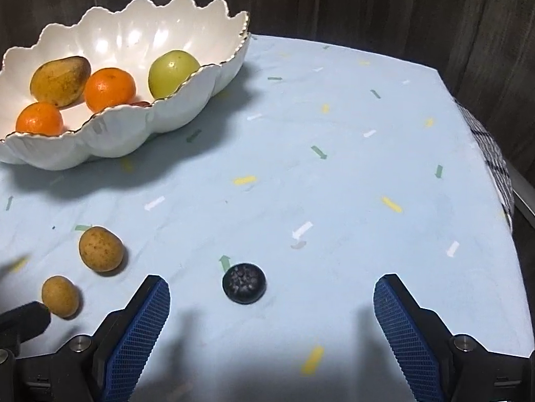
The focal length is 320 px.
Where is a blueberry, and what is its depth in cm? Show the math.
Pixel: (244, 283)
Edge pixels: (222, 283), (265, 283)
Size in pixels = 265 - 222 = 43 px
Real size ≈ 2.2 cm
Depth = focal length · real size / size in pixels = 320 · 2.2 / 43 = 16.4 cm
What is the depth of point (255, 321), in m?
0.15
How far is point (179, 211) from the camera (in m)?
0.19
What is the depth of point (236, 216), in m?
0.19
